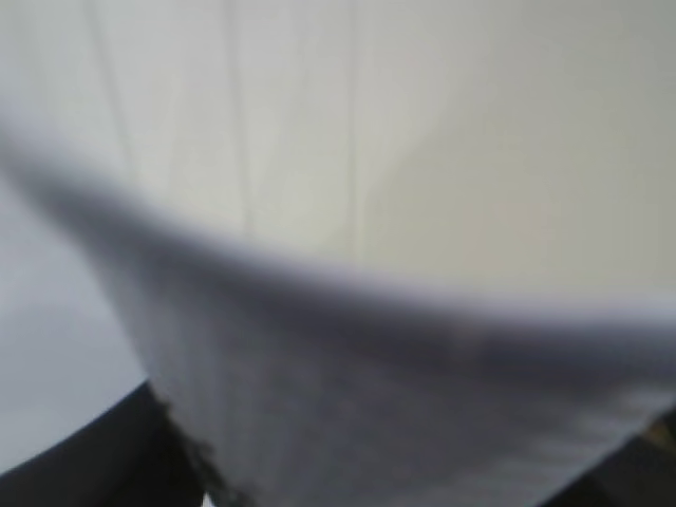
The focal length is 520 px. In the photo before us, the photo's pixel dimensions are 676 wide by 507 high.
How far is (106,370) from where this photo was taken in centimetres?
33.3

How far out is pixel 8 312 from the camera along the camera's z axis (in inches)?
13.83

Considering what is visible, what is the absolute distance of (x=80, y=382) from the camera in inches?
12.66

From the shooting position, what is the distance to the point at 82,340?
346 millimetres

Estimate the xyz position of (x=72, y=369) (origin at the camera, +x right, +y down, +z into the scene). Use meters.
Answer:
(-0.169, 0.082, 0.327)

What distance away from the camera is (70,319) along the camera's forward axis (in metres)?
0.355

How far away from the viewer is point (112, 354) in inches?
13.53

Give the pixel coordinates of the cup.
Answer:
(401,401)

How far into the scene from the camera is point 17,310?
354mm

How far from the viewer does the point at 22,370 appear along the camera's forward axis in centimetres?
32.2
